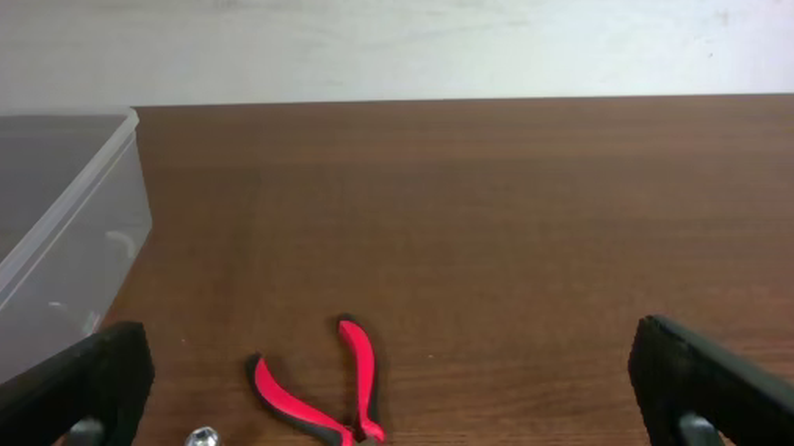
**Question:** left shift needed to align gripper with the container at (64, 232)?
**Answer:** yes

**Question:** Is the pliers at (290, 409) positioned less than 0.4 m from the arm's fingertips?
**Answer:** yes

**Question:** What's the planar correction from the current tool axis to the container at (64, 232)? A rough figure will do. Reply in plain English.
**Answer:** In the gripper's own frame, pointing the fingers straight at the container at (64, 232) calls for a shift of 7 in left and 3 in down.

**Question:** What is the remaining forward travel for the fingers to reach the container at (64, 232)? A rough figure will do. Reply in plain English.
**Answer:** The approach-axis offset between the TCP and the container at (64, 232) is 6 in.

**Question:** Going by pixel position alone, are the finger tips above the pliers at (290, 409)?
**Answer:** Yes.

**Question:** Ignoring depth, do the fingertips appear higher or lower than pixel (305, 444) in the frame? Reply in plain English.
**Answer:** The fingertips are higher in the frame.

